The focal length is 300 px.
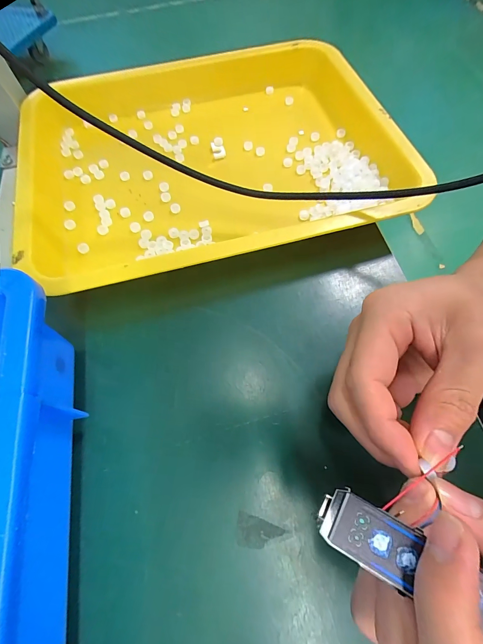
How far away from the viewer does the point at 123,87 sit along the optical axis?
0.31m

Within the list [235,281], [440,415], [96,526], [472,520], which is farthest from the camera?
[235,281]

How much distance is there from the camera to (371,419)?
4.96 inches

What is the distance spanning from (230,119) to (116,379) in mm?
297

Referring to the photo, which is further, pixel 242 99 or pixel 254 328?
pixel 242 99

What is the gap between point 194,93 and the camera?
0.33 m

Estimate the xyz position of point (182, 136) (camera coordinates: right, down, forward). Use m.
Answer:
(-0.061, -0.190, 0.311)

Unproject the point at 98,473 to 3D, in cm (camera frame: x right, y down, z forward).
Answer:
(-8.8, 9.3, 18.1)

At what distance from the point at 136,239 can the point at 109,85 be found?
0.18 m

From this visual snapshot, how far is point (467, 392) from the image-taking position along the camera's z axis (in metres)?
0.12

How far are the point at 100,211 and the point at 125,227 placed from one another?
3.1 centimetres

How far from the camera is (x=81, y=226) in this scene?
26.3 cm

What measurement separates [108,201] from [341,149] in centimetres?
22.5

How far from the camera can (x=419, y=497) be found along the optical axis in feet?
0.35

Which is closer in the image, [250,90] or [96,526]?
[96,526]

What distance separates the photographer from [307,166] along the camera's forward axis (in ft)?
0.94

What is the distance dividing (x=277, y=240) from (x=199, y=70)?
23.9 cm

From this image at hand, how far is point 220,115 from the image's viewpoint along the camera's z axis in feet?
1.08

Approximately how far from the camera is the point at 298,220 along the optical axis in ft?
0.86

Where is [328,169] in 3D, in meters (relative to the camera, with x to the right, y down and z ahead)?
(0.081, -0.143, 0.282)

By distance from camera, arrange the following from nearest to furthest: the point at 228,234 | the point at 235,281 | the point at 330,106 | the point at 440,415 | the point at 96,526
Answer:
the point at 440,415 → the point at 96,526 → the point at 235,281 → the point at 228,234 → the point at 330,106

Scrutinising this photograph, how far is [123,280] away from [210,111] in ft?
0.79

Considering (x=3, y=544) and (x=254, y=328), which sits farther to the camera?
(x=254, y=328)
